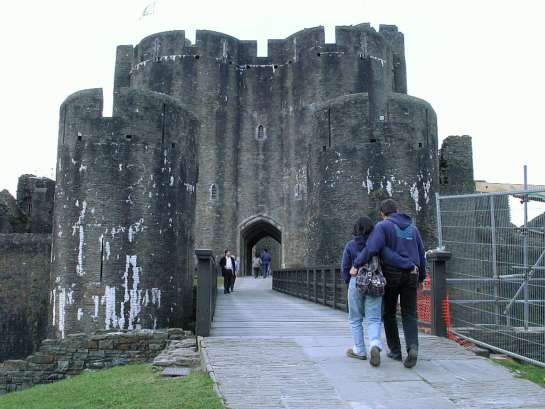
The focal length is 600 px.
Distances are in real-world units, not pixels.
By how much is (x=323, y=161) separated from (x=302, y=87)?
10.5m

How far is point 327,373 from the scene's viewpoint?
5152 millimetres

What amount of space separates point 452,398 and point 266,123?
2394 cm

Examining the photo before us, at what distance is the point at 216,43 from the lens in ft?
89.7

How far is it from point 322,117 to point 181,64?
11604 mm

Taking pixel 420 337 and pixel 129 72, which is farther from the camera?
pixel 129 72

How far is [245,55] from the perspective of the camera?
28.4 m

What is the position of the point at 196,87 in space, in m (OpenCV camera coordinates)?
(-3.39, -5.22, 26.64)

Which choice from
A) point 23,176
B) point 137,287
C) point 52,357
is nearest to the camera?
point 52,357

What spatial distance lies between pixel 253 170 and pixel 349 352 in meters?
21.9

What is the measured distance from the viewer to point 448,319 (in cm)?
788

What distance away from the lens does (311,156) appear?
1756 centimetres

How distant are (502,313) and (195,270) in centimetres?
1209

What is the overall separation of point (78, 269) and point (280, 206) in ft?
42.9

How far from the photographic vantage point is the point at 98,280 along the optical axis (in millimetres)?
15117

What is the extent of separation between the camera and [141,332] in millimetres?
11172

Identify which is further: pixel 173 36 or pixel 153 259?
pixel 173 36

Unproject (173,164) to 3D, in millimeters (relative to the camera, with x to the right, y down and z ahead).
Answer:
(-2715, -1090, 16391)

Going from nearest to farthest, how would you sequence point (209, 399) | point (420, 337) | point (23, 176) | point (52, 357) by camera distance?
point (209, 399), point (420, 337), point (52, 357), point (23, 176)

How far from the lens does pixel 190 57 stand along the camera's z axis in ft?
87.9

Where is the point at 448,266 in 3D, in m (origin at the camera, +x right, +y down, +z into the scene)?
(4.54, 1.58, 15.35)

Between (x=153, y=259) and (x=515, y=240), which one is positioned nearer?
(x=515, y=240)

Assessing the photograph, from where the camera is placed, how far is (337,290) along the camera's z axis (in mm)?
11797
